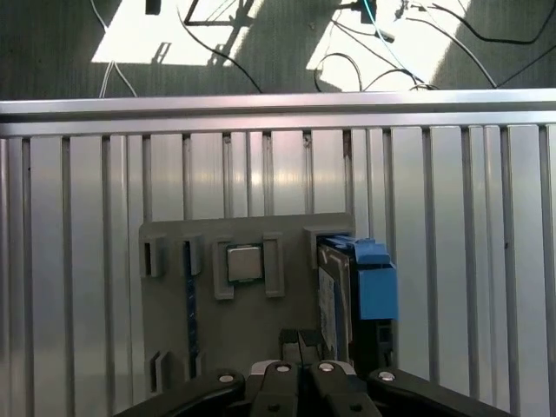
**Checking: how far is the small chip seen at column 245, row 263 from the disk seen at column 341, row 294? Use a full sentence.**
As the crow flies, the small chip to the disk is 13.7 cm.

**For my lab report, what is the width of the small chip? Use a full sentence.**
Width-wise, the small chip comes in at 3.2 cm.

